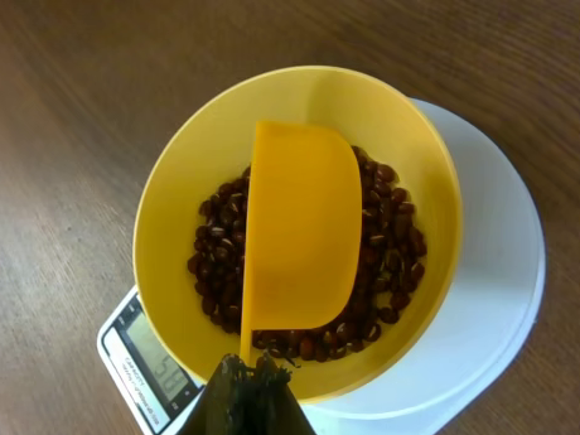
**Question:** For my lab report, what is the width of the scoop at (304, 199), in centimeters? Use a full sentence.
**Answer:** From the image, the width of the scoop at (304, 199) is estimated at 3.0 centimeters.

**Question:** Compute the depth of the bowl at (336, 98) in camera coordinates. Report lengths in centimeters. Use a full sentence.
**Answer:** Along the camera's viewing axis, the bowl at (336, 98) is 15.8 centimeters out.

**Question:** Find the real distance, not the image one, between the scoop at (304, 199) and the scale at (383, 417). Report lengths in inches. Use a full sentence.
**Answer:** The distance of the scoop at (304, 199) from the scale at (383, 417) is about 4.1 inches.

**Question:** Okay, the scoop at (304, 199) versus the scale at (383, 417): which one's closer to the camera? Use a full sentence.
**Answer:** Between the scoop at (304, 199) and the scale at (383, 417), the one that comes first in depth is the scoop.

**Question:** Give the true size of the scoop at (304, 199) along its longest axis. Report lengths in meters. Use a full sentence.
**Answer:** In the real world, the longest dimension of the scoop at (304, 199) is about 0.056 meters.

